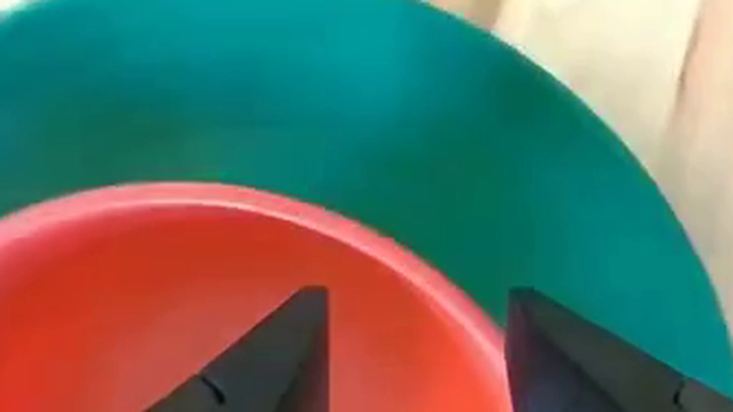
### Where along the depth axis is point column 232, row 31, counting from the camera (cm)?
about 17.9 cm

### I'd like the distance from the camera to the plate at pixel column 208, row 62. In cm, please.
about 18.4 cm

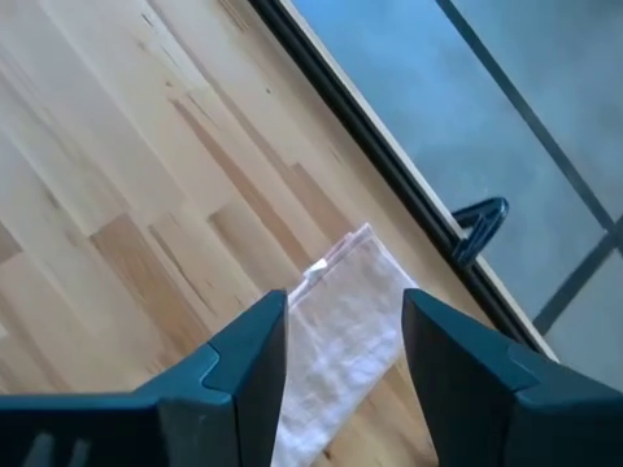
### Where along the depth axis is the napkin at pixel column 342, row 337, counting from the camera (cm)?
about 40.9 cm

### I'd like the distance from the camera to point column 549, row 64. In cm, please.
about 190.7 cm

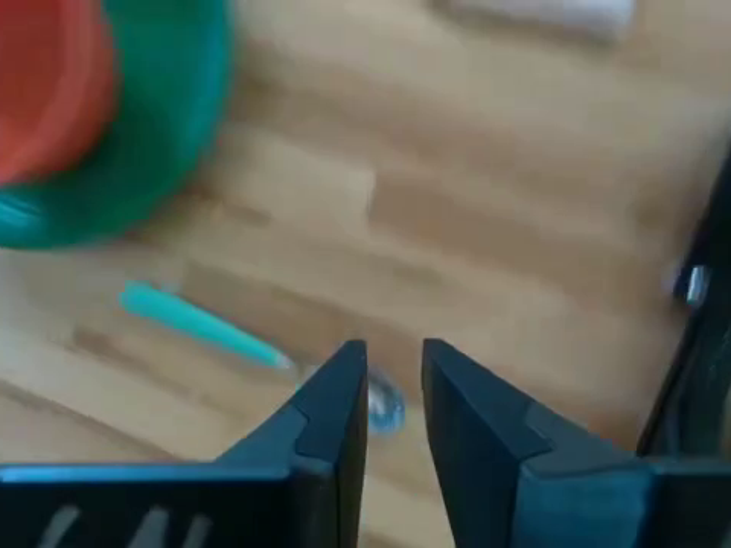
### Where along the depth axis is point column 725, row 265, counting from the camera (cm)?
about 27.1 cm

### I'd like the distance from the camera to the spoon at pixel column 245, row 346. In cm, please.
about 31.6 cm

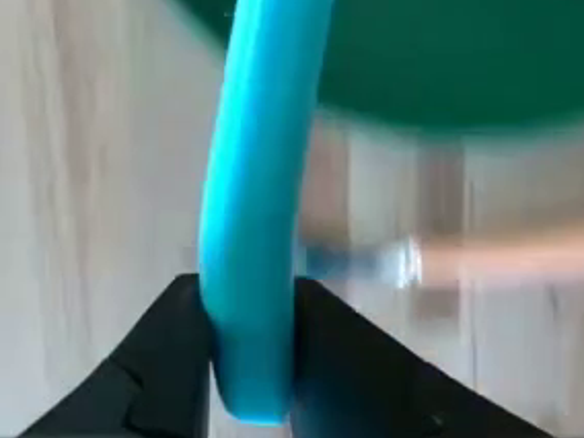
### Where along the depth axis is point column 539, row 132, counting from the camera (cm)?
about 23.3 cm

### I'd like the distance from the camera to the fork at pixel column 541, row 253. In cm, please.
about 27.3 cm

